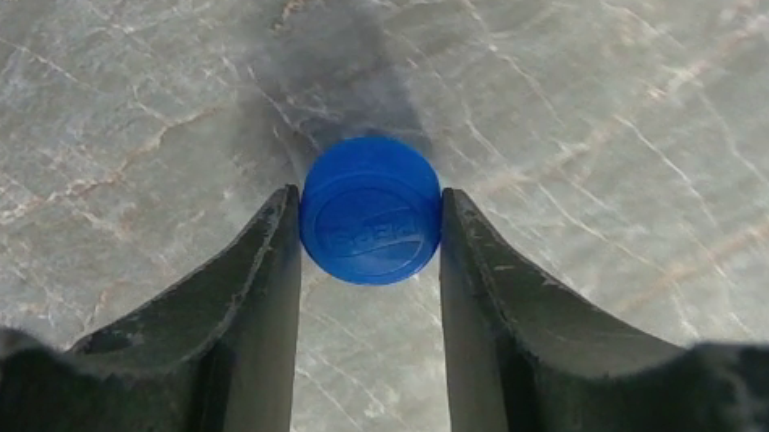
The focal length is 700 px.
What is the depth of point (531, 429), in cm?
6.5
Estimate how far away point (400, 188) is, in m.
0.140
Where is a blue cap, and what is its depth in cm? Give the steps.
Location: (373, 191)
Endpoints: (370, 138), (370, 283)
Span in pixels = 283 - 138 = 145 px
Physical span ~ 3.1 cm
Depth = focal length * physical span / span in pixels = 700 * 3.1 / 145 = 15.0 cm
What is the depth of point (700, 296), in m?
0.177
